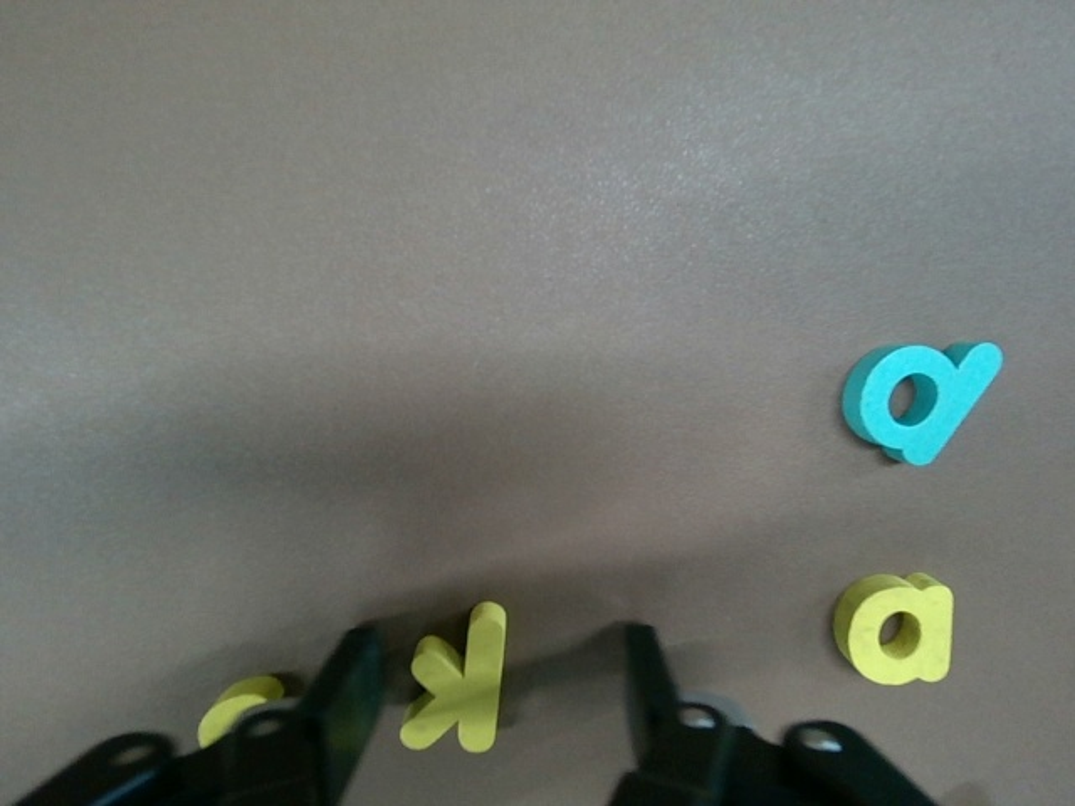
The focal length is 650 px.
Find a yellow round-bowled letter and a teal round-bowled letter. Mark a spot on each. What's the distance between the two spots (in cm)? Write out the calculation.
Yellow round-bowled letter: pixel (894, 627), depth ≈ 15.7 cm
Teal round-bowled letter: pixel (916, 400), depth ≈ 14.8 cm
Offset in the image plane ≈ 5.5 cm
Depth offset = 15.7 - 14.8 = 0.9 cm
Straight-line distance = √(offset in the image plane² + depth offset²) = √(5.5² + 0.9²) = 5.6 cm
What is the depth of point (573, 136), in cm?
13.8
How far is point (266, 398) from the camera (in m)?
0.143
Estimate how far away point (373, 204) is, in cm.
13.8
